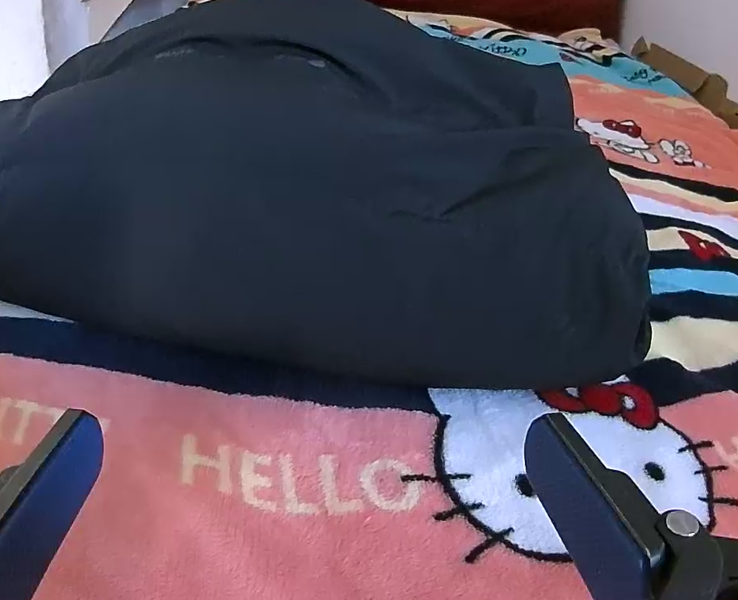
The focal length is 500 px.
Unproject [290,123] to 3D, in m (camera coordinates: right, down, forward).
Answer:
(-0.037, -0.085, 0.229)

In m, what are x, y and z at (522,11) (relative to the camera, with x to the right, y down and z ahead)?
(0.546, -0.952, 1.430)

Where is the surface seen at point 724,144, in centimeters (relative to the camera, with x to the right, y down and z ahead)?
(71.1, -28.6, 76.6)

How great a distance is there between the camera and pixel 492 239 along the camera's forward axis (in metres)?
0.221

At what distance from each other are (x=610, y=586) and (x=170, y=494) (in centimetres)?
16.8

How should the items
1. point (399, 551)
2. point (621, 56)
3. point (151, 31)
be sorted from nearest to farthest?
point (399, 551), point (151, 31), point (621, 56)

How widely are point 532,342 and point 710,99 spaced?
46.82 inches

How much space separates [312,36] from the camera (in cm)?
27.7

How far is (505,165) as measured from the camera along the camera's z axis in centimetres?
24.6

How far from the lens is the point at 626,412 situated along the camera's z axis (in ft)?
0.787

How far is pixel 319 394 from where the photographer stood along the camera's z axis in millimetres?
240

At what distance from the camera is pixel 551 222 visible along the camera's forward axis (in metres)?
0.226

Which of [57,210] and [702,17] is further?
[702,17]

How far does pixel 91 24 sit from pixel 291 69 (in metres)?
1.427

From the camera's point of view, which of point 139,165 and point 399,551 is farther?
point 139,165

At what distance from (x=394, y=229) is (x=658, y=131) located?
2.755 ft

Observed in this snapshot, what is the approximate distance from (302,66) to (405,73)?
0.067m

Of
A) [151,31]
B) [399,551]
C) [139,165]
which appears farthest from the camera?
[151,31]

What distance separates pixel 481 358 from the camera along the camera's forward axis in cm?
22.5

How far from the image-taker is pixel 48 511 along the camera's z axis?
75 millimetres

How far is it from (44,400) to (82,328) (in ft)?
0.192

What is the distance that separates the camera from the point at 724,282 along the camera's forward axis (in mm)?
372
